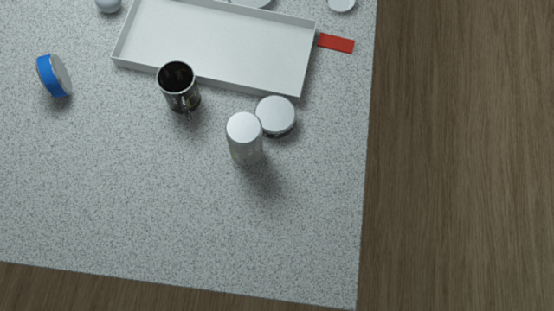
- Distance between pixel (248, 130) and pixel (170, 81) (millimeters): 237
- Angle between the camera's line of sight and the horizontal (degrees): 71
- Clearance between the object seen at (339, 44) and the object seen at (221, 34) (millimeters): 10
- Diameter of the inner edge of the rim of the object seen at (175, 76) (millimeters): 68
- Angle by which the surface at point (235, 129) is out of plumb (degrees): 90
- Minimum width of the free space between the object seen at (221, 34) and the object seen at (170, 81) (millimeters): 6
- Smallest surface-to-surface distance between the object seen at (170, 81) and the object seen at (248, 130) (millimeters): 84
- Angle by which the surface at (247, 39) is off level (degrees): 0
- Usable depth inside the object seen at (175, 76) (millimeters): 89
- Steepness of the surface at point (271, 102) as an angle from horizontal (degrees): 0
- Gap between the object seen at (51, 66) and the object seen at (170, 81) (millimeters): 187
